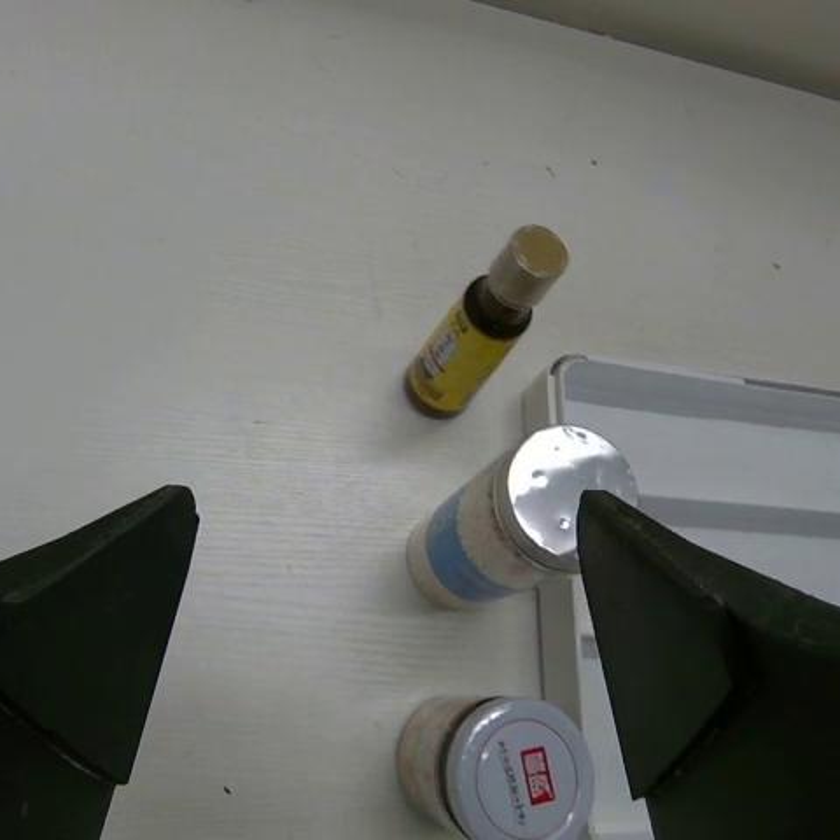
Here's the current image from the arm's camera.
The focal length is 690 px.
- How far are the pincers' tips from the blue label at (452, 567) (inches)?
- 7.4 inches
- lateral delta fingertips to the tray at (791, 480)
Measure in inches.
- right 10.8 inches
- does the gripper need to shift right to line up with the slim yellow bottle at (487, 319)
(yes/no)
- yes
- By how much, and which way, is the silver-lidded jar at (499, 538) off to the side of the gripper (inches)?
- right 1.6 inches
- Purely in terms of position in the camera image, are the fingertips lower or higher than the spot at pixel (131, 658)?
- higher
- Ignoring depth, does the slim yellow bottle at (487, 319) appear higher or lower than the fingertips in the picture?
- higher
